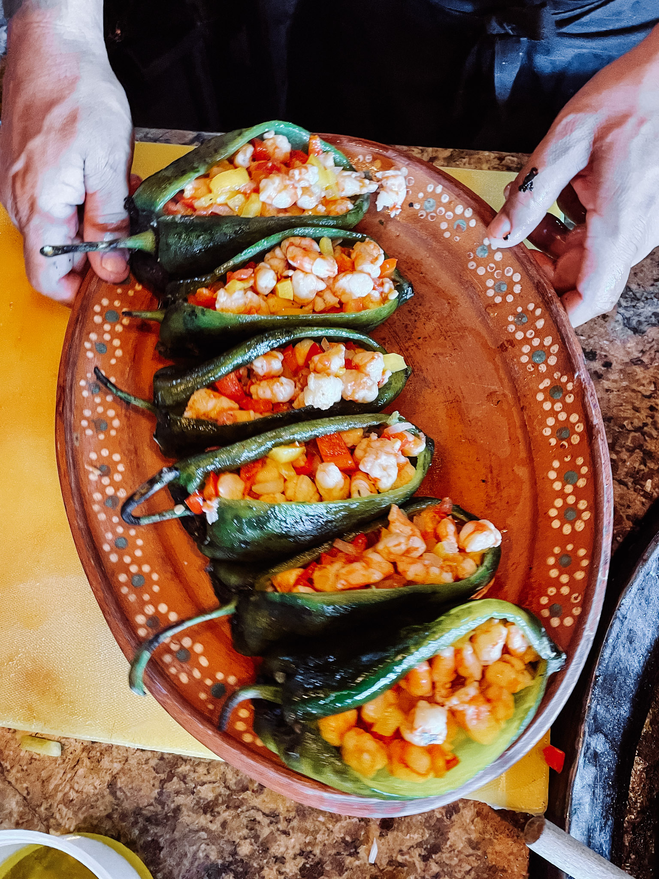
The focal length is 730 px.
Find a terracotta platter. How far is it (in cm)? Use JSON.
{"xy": [451, 395], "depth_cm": 42.0}
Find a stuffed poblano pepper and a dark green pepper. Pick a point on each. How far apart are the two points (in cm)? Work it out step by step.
Stuffed poblano pepper: at (352, 579), depth ≈ 34.1 cm
Dark green pepper: at (373, 678), depth ≈ 31.3 cm
Difference in the image plane ≈ 3.8 cm
Depth difference = 34.1 - 31.3 = 2.8 cm
Straight-line distance = √(difference in the image plane² + depth difference²) = √(3.8² + 2.8²) = 4.7 cm
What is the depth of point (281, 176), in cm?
39.0
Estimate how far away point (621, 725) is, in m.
0.386
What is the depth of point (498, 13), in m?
0.478
